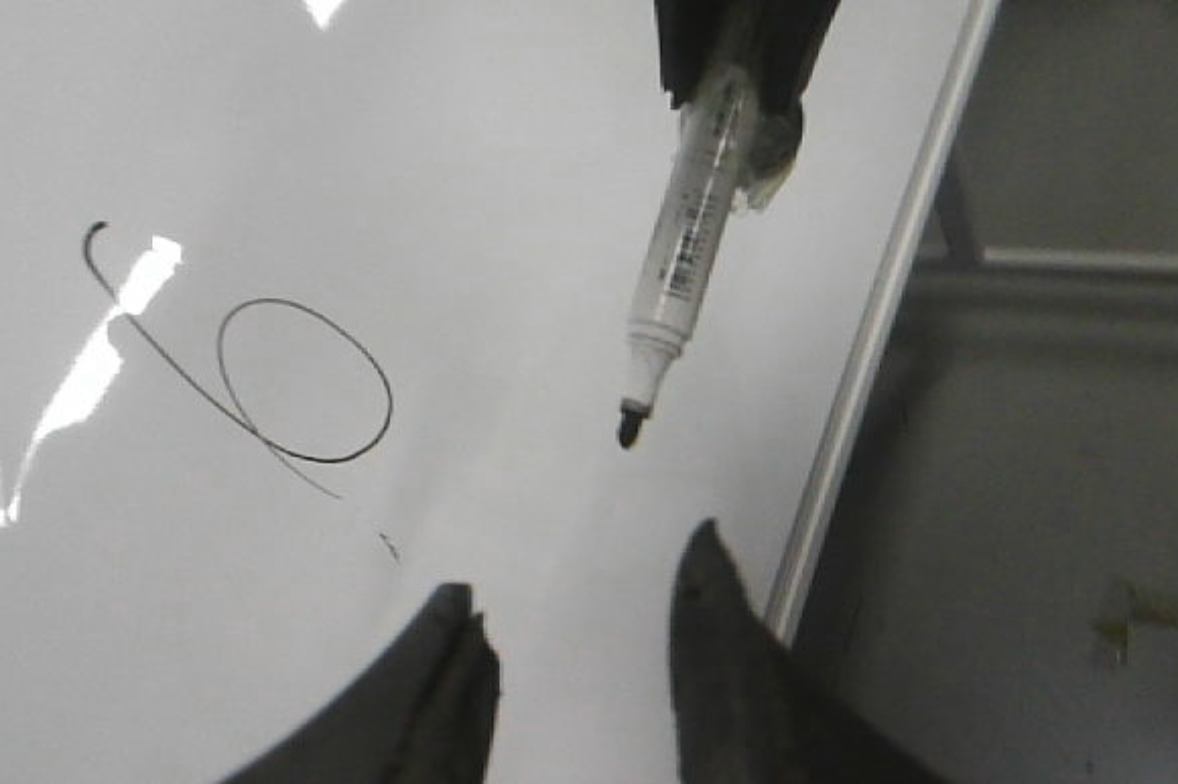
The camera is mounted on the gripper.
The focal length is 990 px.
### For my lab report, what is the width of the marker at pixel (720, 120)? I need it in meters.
0.014 m

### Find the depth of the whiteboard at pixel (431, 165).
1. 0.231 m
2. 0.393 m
2. 0.393 m

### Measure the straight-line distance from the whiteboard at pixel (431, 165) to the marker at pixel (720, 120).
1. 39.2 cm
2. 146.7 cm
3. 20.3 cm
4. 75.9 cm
3. 20.3 cm

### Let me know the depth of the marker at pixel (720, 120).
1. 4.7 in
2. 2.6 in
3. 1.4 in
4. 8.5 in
4. 8.5 in

